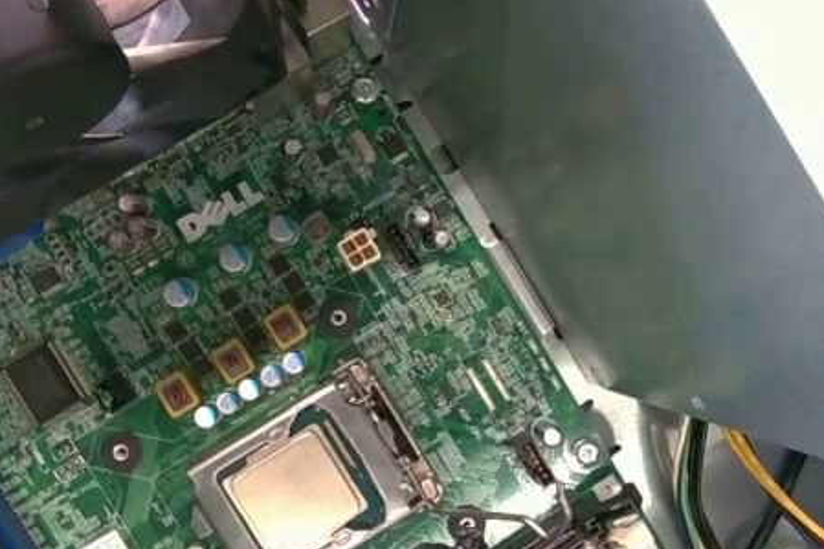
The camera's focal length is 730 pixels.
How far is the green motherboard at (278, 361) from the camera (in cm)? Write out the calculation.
Physical size ~ 15.9 cm
Edge pixels: (22, 521), (475, 239)
Apparent size = sqrt((475 - 22)**2 + (521 - 239)**2) = 534 px
Distance = focal length * physical size / apparent size = 730 * 15.9 / 534 = 21.7 cm
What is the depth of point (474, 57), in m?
0.17
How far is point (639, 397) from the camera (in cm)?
20.0
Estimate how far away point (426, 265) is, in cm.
22.7
